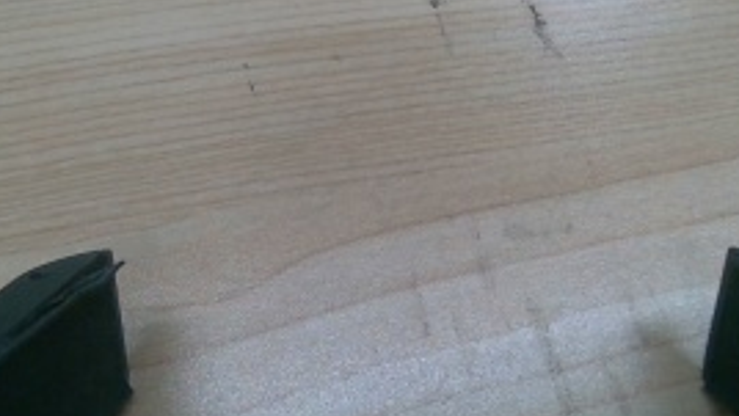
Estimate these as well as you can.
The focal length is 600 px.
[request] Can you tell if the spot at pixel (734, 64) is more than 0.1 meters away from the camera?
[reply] yep
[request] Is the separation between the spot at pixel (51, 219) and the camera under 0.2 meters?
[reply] yep
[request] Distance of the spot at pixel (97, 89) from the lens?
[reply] roughly 0.123 meters
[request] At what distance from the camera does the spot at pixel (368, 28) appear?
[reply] roughly 0.132 meters
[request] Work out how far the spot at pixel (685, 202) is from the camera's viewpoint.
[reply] roughly 0.114 meters
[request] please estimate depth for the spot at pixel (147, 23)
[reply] roughly 0.132 meters
